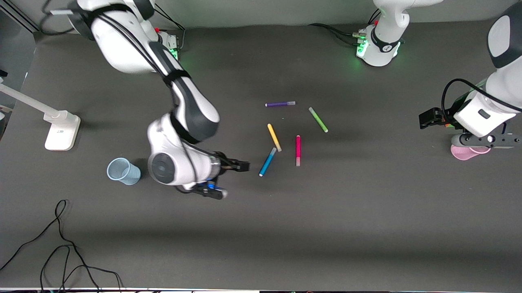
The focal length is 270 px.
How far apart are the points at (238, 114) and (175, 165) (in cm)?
64.0
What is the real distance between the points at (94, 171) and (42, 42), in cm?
81.5
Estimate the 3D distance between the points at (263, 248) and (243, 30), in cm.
102.0
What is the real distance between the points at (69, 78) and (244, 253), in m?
1.17
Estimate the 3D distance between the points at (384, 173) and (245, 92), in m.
0.68
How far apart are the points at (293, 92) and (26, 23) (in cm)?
133.3
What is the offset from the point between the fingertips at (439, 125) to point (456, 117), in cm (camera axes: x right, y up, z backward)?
-8.9, 0.2, 18.4
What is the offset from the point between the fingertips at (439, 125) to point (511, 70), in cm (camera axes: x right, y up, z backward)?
-5.7, 7.1, 26.4
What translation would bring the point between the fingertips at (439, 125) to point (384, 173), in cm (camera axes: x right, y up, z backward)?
1.8, -16.0, -35.0
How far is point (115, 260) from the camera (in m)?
0.98
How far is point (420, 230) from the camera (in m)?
0.97
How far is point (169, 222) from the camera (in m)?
1.02
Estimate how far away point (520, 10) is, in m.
0.43
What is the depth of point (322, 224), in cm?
99.5
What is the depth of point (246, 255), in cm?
97.2
